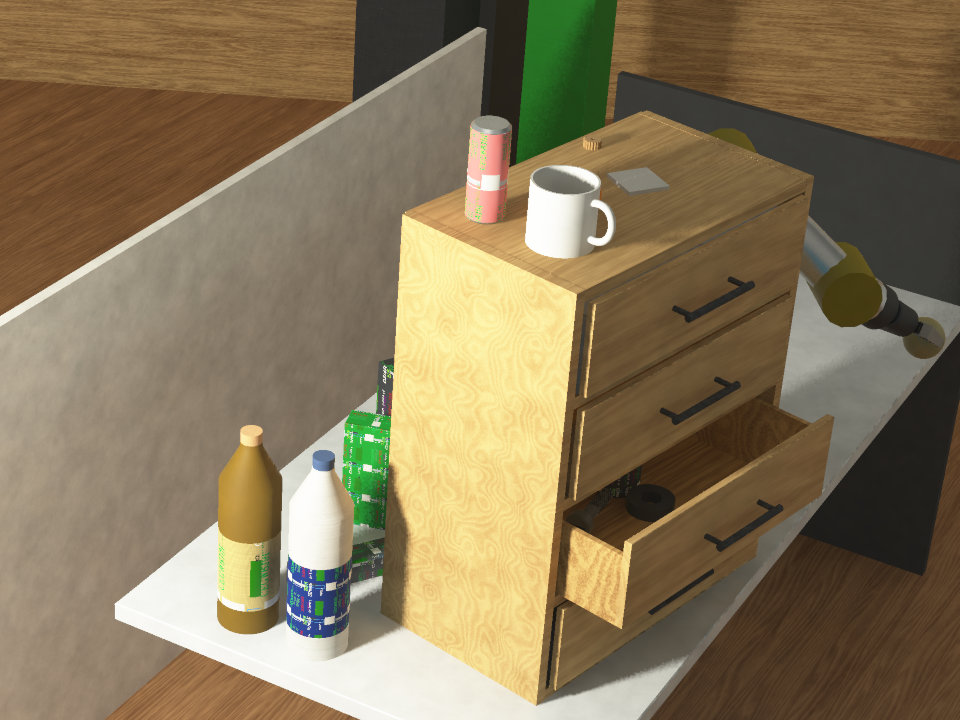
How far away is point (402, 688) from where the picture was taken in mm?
3118

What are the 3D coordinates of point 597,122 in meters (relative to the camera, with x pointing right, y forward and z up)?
(0.276, 5.326, 0.558)

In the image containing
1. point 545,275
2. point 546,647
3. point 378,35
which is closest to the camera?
point 545,275

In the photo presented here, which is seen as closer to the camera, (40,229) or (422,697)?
(422,697)

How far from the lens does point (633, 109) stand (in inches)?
172.76

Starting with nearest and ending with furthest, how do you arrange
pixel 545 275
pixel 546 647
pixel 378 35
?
1. pixel 545 275
2. pixel 546 647
3. pixel 378 35

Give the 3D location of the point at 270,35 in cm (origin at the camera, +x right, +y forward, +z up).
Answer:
(-58.0, 627.0, 89.8)

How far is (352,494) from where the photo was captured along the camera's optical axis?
3432 mm

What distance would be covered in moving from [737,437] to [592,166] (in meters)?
0.50

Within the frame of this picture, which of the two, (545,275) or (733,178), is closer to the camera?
(545,275)

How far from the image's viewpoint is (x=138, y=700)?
400.6cm

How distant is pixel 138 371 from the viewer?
12.192 ft

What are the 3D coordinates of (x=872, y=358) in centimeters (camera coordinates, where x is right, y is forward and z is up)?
(69.7, 402.3, 0.3)

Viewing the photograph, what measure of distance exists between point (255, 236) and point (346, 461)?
665 millimetres

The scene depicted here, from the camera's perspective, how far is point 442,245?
9.576ft

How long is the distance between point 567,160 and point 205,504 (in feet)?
4.02

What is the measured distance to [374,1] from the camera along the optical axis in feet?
17.44

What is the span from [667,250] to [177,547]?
1419mm

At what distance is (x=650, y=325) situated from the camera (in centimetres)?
292.9

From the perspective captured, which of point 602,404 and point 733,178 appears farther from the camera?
point 733,178

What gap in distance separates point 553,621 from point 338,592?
0.30 m

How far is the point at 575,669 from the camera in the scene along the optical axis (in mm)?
3126

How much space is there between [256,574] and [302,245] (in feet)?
3.49
